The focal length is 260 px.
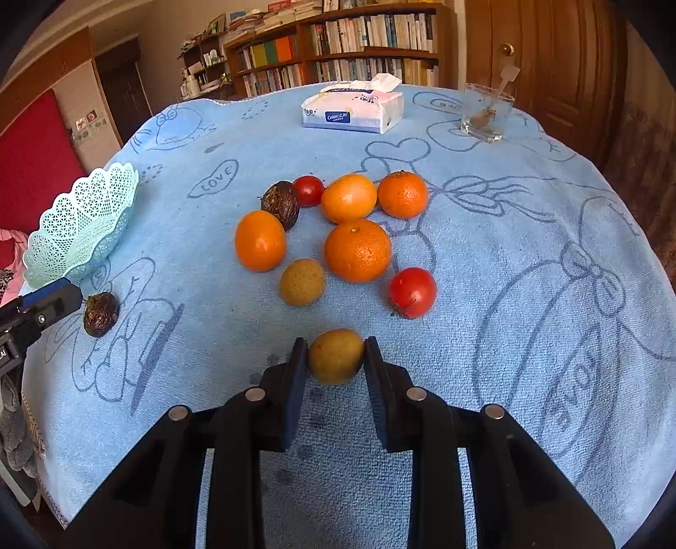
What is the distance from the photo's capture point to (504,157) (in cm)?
24.1

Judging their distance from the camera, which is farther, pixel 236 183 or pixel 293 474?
pixel 236 183

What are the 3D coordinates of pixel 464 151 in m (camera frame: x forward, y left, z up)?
(0.251, -0.150, 0.148)

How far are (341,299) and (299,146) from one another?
0.23 metres

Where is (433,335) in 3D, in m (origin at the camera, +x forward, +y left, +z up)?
(0.132, -0.053, -0.031)

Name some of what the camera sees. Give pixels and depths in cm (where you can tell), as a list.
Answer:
- small yellow-brown fruit (335, 357): 10.9 cm
- glass (485, 112)
- tissue pack (352, 112): 28.4 cm
- blue cloth (507, 253): 15.7 cm

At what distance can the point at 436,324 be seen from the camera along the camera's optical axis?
136 mm

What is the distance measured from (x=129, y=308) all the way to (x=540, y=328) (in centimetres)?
30.1

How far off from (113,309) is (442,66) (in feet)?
4.31

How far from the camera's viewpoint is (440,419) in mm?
63

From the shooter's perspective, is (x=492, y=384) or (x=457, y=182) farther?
(x=457, y=182)

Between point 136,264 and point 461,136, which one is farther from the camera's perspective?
point 461,136

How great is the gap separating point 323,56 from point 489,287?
5.118 ft

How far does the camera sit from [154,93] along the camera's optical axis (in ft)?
9.37

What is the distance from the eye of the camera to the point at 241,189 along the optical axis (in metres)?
0.25

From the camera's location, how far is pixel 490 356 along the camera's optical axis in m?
0.12

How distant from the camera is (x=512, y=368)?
111mm

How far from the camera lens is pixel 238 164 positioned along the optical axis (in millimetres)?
288
